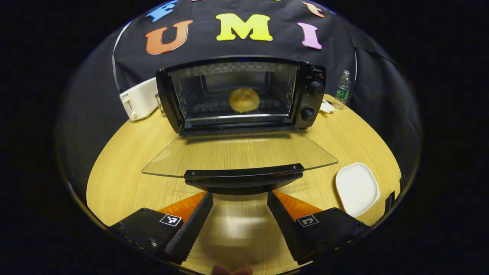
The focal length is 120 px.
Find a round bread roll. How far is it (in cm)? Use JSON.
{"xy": [244, 100], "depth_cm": 24.3}
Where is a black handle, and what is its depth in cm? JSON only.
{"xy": [243, 176], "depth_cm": 10.9}
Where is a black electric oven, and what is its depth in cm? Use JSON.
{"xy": [305, 95], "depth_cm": 20.0}
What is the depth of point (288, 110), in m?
0.249
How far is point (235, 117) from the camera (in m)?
0.246
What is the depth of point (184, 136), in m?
0.245
